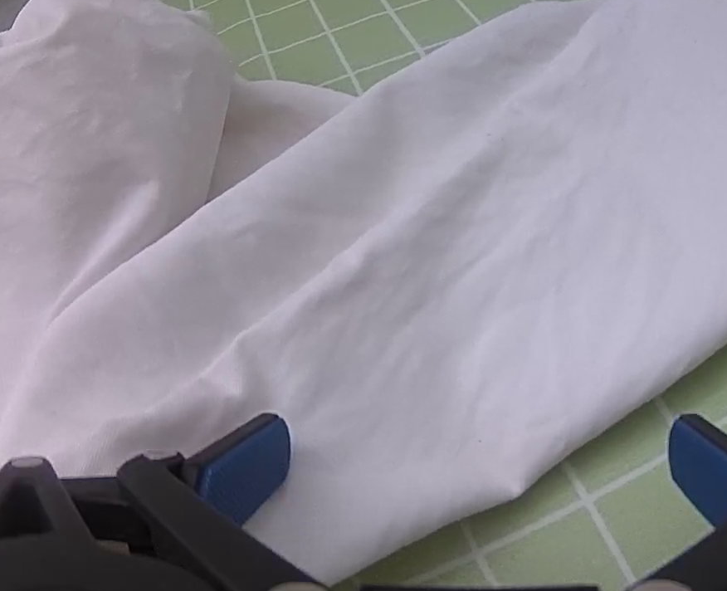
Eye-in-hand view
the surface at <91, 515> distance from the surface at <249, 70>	12.1 in
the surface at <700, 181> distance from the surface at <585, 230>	2.1 in
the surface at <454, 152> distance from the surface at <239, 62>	7.6 in
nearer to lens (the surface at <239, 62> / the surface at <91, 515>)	The surface at <91, 515>
